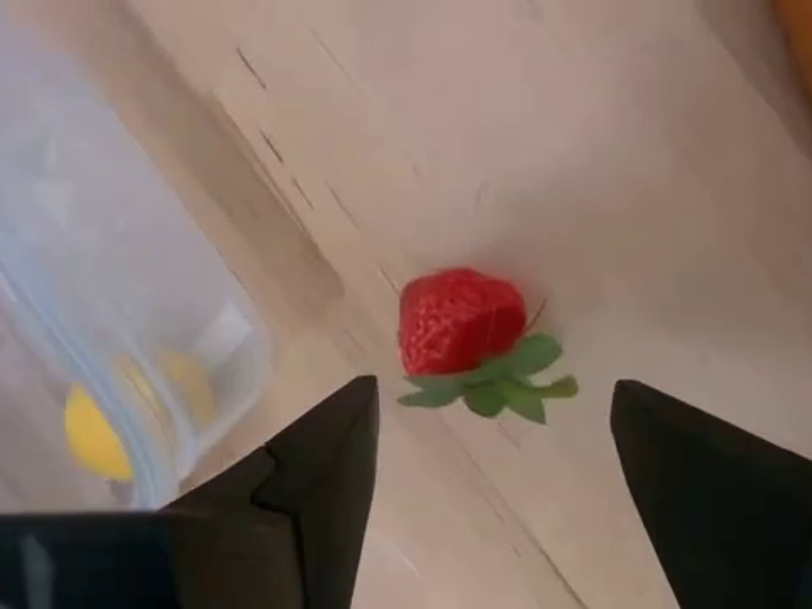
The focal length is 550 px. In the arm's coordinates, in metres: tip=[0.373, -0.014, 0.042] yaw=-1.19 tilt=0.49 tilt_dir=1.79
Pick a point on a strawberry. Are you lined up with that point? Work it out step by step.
Strawberry: at (462, 325)
Spot straight below the gripper: (529, 361)
Gap right in the picture ≈ -0.012 m
Gap up in the picture ≈ 0.010 m
Picture right, in the arm's axes = (cos(yaw), sin(yaw)) = (cos(-1.19), sin(-1.19)) = (0.372, -0.928)
Picture up, in the arm's axes = (-sin(yaw), cos(yaw)) = (0.928, 0.372)
Move = gap right · picture right + gap up · picture up = -0.012 · (0.372, -0.928) + 0.010 · (0.928, 0.372) = (0.005, 0.015) m
Goal = tip + move = (0.373, -0.014) + (0.005, 0.015) = (0.378, 0.001) m
Distance to move = √(0.005² + 0.015²) = 0.016 m
Lined up (within 0.02 m)? 0.016 < 0.02, so yes
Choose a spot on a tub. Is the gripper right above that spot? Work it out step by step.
Tub: at (51, 254)
Spot straight below the gripper: (529, 361)
Gap right in the picture ≈ -0.208 m
Gap up in the picture ≈ 0.007 m
Picture right, in the arm's axes = (cos(yaw), sin(yaw)) = (cos(-1.19), sin(-1.19)) = (0.372, -0.928)
Picture up, in the arm's axes = (-sin(yaw), cos(yaw)) = (0.928, 0.372)
Move = gap right · picture right + gap up · picture up = -0.208 · (0.372, -0.928) + 0.007 · (0.928, 0.372) = (-0.071, 0.196) m
Goal = tip + move = (0.373, -0.014) + (-0.071, 0.196) = (0.302, 0.182) m
Distance to move = √((-0.071)² + 0.196²) = 0.208 m
Lined up (within 0.02 m)? 0.208 ≥ 0.02, so no
